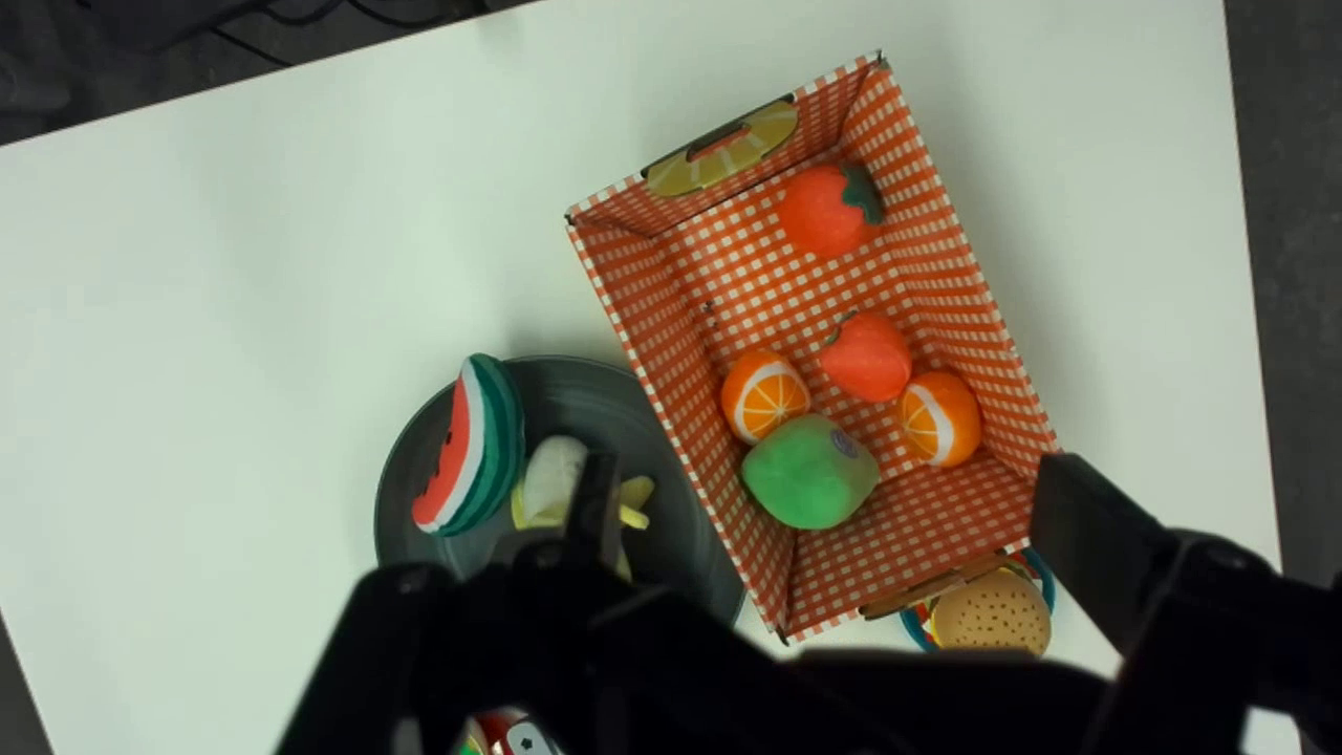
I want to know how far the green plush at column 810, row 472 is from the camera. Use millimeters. 424
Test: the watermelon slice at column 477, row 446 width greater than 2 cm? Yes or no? Yes
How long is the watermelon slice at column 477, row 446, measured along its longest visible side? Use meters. 0.111
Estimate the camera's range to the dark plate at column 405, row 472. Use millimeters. 518
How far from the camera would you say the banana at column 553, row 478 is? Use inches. 18.6
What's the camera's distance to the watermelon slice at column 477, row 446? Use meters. 0.456
